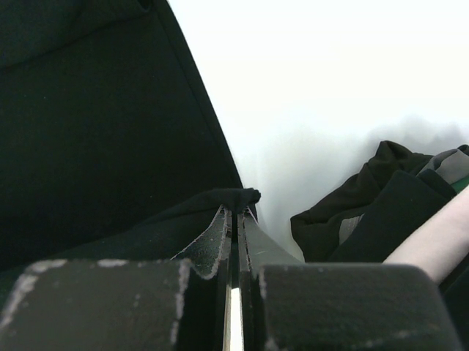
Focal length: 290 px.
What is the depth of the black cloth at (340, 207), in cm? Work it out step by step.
Real size ~ 12.8 cm
Opposite edges: (300, 247), (404, 147)
Size in the image = sqrt((404 - 300)**2 + (247 - 147)**2) = 144 px
Depth = focal length * real size / size in the image = 290 * 12.8 / 144 = 25.8 cm
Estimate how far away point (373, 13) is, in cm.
25.4
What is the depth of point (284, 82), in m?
0.258
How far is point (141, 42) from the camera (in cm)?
24.4
